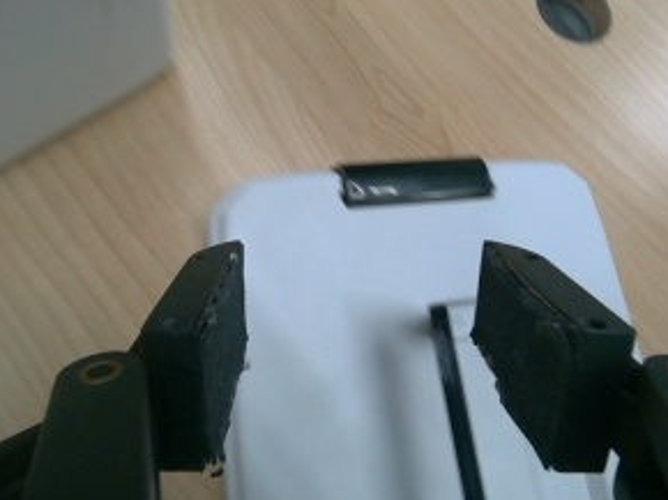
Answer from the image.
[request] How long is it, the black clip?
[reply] 6.8 centimeters
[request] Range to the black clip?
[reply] 21.9 centimeters
